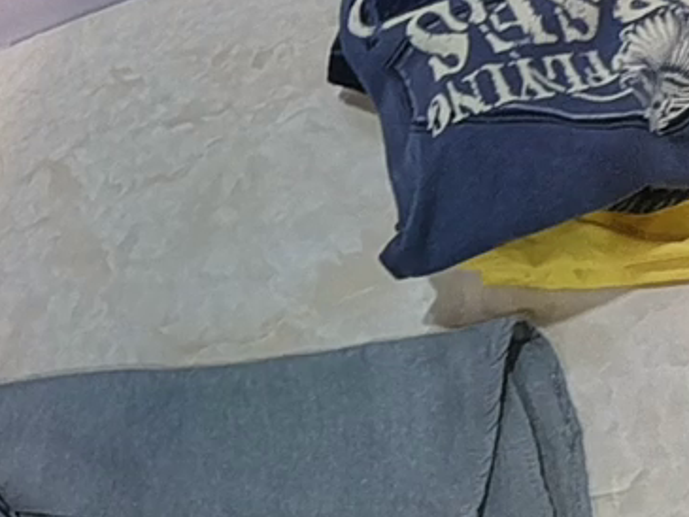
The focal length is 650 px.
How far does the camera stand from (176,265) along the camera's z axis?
371 mm

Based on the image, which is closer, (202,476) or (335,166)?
(202,476)

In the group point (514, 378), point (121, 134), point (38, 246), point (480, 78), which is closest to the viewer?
point (480, 78)

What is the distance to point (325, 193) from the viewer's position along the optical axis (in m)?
0.36

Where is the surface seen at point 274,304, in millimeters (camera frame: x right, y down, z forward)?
(-37, 24, 339)

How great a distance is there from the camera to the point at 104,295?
1.238 feet

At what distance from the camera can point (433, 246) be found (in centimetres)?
25.7

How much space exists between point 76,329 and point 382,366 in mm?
196

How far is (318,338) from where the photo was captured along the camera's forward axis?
321 millimetres

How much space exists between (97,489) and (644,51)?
0.33 m

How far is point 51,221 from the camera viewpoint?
0.43m

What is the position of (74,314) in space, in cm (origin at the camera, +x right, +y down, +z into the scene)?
(-16.8, 3.5, 37.8)

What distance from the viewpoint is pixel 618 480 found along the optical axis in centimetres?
24.6

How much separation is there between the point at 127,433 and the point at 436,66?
0.764ft

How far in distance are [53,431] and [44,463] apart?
0.02 metres

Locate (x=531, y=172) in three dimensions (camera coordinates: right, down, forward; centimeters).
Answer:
(7.2, -3.2, 23.8)

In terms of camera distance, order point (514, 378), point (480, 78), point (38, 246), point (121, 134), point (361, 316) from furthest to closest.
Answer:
point (121, 134)
point (38, 246)
point (361, 316)
point (514, 378)
point (480, 78)

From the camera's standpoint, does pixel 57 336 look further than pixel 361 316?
Yes

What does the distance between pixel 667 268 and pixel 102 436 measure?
292mm

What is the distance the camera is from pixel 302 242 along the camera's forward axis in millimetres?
353

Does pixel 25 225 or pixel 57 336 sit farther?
pixel 25 225

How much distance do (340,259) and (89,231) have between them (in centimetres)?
18.3

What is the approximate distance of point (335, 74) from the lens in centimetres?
38.5
